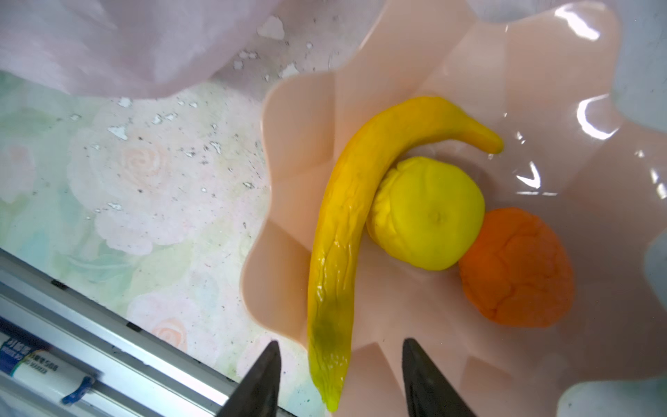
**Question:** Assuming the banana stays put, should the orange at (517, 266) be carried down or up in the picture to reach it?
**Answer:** up

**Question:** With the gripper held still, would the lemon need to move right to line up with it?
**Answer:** no

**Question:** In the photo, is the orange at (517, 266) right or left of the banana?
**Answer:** right

